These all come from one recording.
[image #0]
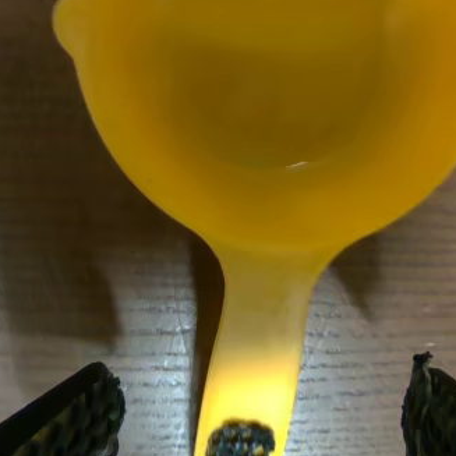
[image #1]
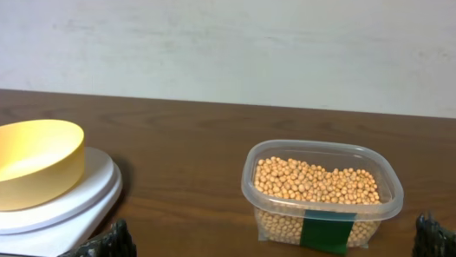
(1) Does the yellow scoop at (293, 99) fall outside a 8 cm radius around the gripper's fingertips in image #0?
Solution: No.
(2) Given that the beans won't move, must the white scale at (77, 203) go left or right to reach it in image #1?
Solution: Right.
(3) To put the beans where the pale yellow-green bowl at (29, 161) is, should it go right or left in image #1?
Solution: Left.
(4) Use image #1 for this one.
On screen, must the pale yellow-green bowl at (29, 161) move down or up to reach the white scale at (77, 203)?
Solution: Down.
